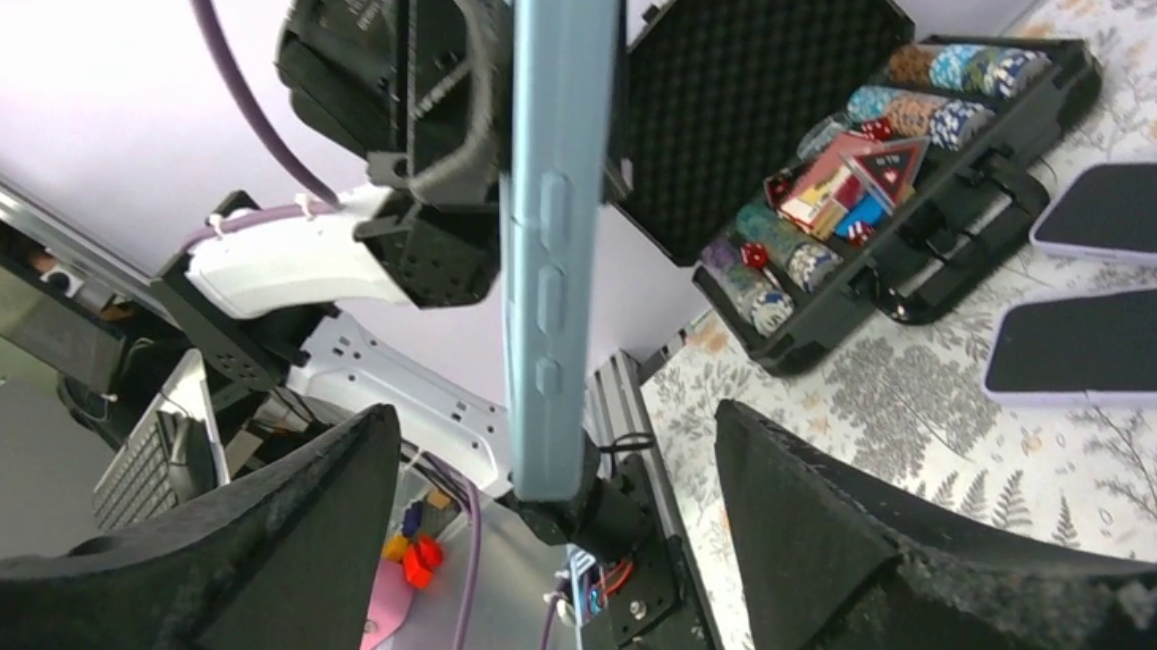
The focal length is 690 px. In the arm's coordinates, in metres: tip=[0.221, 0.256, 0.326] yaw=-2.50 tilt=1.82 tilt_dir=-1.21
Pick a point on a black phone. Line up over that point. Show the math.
Black phone: pixel (1124, 347)
Spot straight below the gripper: below the picture
Error right in the picture ~ 0.133 m
Error up in the picture ~ 0.206 m
Picture right, in the arm's axes = (cos(yaw), sin(yaw)) = (cos(-2.50), sin(-2.50)) = (-0.801, -0.598)
Picture up, in the arm's axes = (-sin(yaw), cos(yaw)) = (0.598, -0.801)
Move = error right * picture right + error up * picture up = 0.133 * (-0.801, -0.598) + 0.206 * (0.598, -0.801) = (0.017, -0.245) m
New position = tip + move = (0.221, 0.256) + (0.017, -0.245) = (0.238, 0.011) m
Distance to move = sqrt(0.017**2 + (-0.245)**2) = 0.246 m
Lined up to begin with (within 0.02 m)? 0.246 >= 0.02, so no
